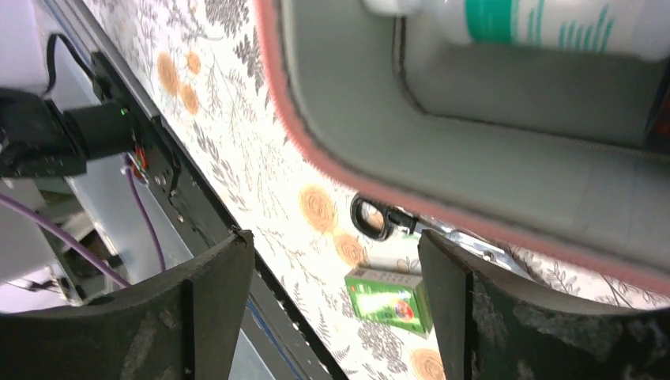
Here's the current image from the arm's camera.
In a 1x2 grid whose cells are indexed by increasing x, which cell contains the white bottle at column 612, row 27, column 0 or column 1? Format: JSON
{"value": "column 1"}
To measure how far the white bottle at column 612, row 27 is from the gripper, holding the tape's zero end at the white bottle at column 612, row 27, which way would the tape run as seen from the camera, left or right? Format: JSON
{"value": "left"}
